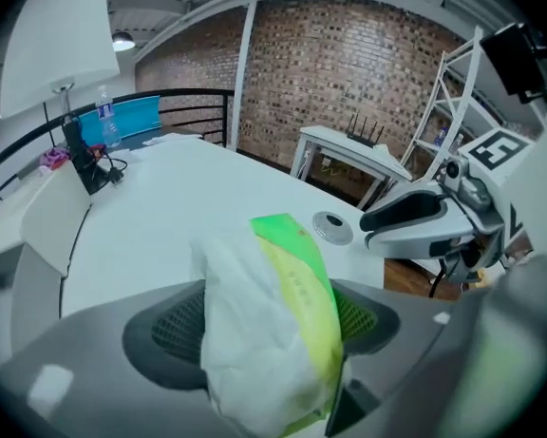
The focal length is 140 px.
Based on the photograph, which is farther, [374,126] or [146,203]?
[374,126]

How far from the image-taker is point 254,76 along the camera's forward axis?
49.35 inches

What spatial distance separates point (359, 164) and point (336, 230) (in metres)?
0.860

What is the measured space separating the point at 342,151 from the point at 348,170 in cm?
78.0

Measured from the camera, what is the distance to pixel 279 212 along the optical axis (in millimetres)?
219

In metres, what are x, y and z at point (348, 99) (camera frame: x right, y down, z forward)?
(0.737, -1.121, 1.027)

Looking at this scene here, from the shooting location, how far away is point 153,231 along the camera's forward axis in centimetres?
14.7

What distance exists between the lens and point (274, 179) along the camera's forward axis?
0.941ft

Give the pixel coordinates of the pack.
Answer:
(275, 331)

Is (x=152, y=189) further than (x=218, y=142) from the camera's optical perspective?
No

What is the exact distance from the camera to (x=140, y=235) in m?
0.137

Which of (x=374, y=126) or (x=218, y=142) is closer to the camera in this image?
(x=374, y=126)

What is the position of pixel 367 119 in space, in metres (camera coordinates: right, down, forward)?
(0.904, -0.928, 1.057)

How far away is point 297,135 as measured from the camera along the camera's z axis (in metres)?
1.496

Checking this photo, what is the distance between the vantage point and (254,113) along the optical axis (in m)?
1.569

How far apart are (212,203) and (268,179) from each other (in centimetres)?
12.7

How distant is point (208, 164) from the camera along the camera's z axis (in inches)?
11.06

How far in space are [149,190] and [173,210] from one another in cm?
7.7
